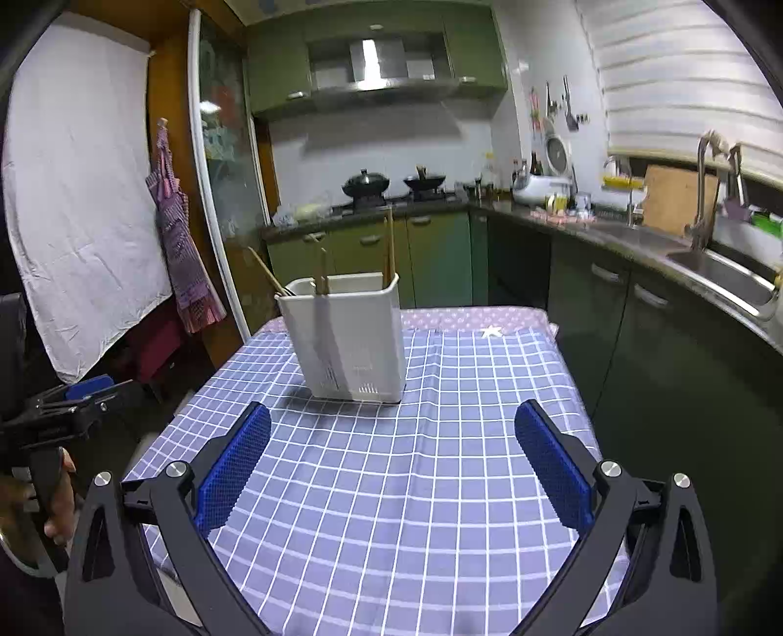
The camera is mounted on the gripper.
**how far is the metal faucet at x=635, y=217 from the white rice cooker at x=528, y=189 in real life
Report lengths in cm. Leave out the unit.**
59.9

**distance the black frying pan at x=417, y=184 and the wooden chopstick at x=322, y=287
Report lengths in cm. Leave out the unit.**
176.6

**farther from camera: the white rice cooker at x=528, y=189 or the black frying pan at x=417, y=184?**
black frying pan

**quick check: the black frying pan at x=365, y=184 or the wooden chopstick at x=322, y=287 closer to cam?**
wooden chopstick

